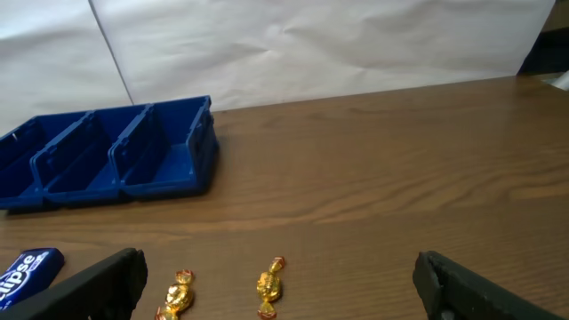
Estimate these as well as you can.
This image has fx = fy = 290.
If this image had been mistakenly mirrored left-to-right, on which side of the blue pack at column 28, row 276 would the gold candy at column 180, row 294 appear, right or left? Left
If someone who confuses left with right were asked to point at the object on the right here, which would they point at, the gold candy at column 180, row 294 or the blue pack? The blue pack
